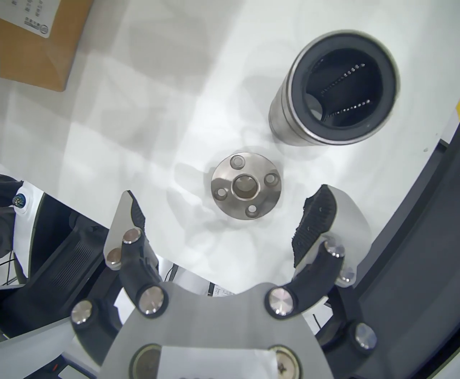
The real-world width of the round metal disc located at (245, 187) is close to 6.2 cm.
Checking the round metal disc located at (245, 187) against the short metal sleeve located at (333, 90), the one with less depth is the short metal sleeve.
